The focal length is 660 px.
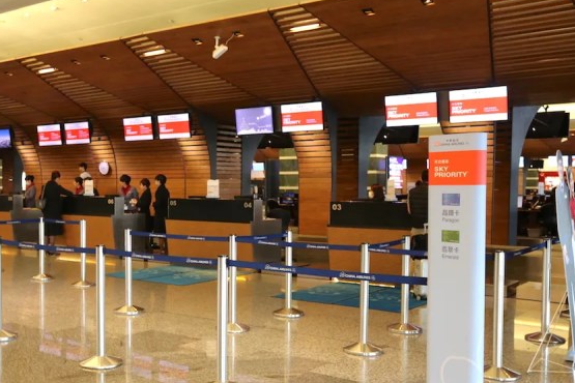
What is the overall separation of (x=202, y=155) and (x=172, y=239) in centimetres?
401

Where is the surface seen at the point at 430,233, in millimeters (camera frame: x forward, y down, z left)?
(3472, 218, -736)

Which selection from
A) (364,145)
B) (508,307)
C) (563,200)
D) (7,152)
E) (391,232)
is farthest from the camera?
(7,152)

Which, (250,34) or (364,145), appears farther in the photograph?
(364,145)

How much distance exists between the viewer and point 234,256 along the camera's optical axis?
668 centimetres

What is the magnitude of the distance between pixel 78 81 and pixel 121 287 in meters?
6.44

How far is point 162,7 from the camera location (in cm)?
988

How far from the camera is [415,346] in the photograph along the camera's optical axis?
18.8ft

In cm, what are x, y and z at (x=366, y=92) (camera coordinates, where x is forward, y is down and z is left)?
(1206, -177, -140)

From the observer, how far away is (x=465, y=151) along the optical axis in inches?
133

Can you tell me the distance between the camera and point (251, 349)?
5.50m

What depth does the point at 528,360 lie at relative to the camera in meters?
5.39

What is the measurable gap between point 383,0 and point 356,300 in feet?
11.8

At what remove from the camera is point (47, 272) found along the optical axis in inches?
381

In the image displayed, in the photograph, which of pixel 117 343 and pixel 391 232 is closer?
pixel 117 343

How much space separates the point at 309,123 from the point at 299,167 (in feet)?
6.18

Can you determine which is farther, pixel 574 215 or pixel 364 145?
pixel 364 145

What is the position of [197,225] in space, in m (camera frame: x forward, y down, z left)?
(11.16, 0.57, 1.53)

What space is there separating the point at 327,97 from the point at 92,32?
4.45 meters

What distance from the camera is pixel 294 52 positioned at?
1045 centimetres

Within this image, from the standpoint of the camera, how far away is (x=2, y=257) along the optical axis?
11.7 meters

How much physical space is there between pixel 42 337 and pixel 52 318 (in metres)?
0.86

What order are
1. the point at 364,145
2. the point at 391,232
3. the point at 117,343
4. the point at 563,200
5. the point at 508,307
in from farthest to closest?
the point at 364,145
the point at 391,232
the point at 508,307
the point at 117,343
the point at 563,200
